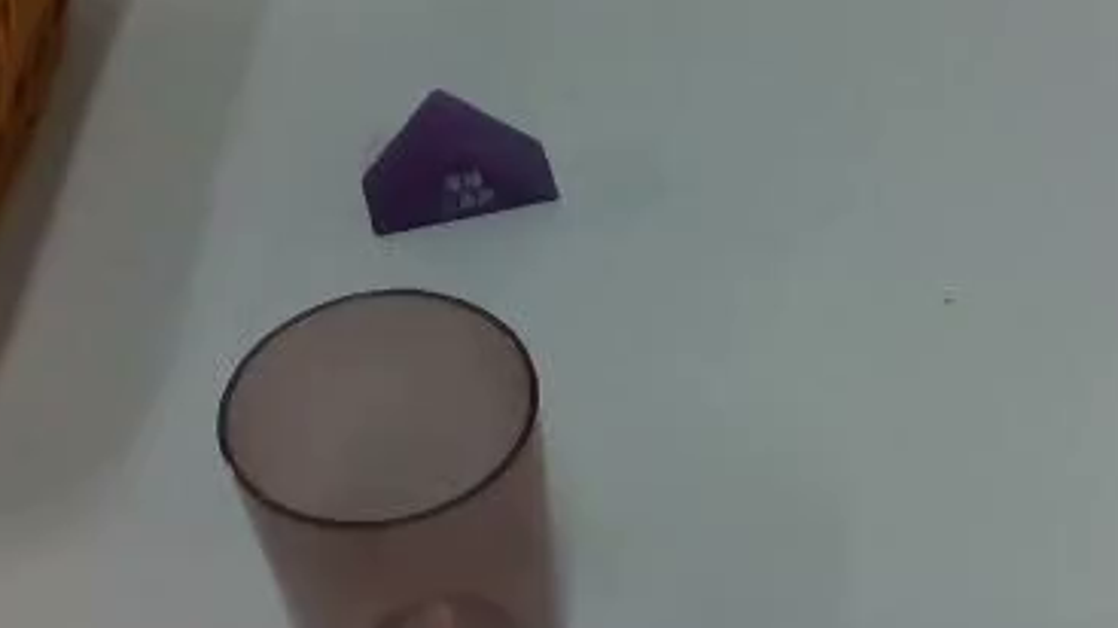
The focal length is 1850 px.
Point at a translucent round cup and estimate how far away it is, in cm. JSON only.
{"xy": [379, 425], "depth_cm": 45.0}
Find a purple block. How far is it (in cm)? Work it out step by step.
Pixel: (452, 166)
Edge pixels: (366, 172), (533, 138)
Size in pixels = √((533 − 366)² + (172 − 138)²) = 170 px
Real size ≈ 5.4 cm
Depth = focal length × real size ÷ size in pixels = 1850 × 5.4 ÷ 170 = 58.8 cm
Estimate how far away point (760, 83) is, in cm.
62.7
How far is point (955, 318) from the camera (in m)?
0.553
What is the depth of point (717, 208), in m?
0.587
